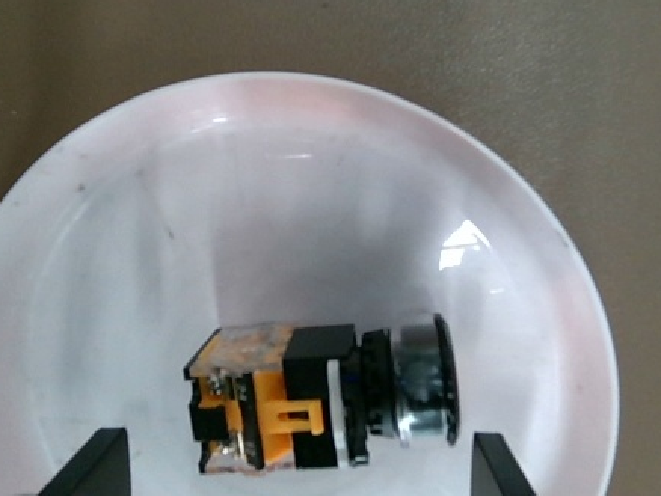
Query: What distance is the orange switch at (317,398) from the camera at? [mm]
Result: 140 millimeters.
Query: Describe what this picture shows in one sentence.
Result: A black and orange electrical part with a shiny metal collar at one end lies on a round white plate, with two dark gripper fingers at the bottom edge of the view.
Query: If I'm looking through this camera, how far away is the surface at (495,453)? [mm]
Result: 136 millimeters.
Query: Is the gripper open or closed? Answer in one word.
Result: Open
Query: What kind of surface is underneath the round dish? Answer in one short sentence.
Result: It is a plain brownish surface.
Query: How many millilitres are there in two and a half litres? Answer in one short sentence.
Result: There are 2500 millilitres in two and a half litres.
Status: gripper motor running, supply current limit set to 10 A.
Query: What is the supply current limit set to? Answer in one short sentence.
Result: The supply current limit is set to 10 A.
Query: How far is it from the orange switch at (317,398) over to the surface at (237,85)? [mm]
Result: 81 millimeters.
